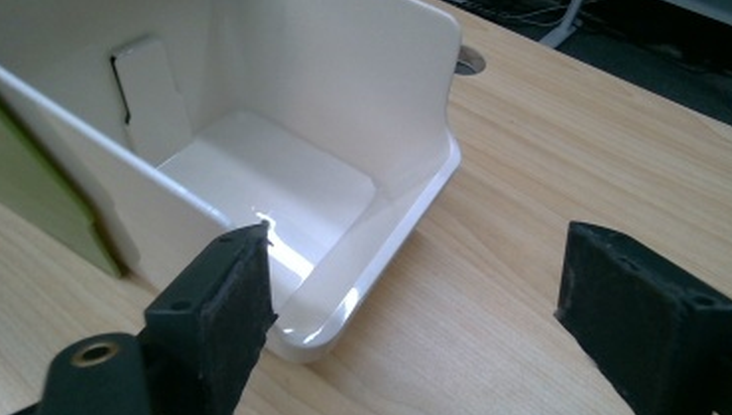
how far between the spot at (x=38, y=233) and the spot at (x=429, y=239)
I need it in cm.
20.6 cm
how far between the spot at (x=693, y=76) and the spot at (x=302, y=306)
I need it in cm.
216.7 cm
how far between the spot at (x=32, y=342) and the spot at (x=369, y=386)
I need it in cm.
14.9 cm
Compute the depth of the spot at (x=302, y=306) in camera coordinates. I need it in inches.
8.2 in
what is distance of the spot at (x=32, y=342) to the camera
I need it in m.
0.189 m
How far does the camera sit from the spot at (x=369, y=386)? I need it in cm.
19.2 cm
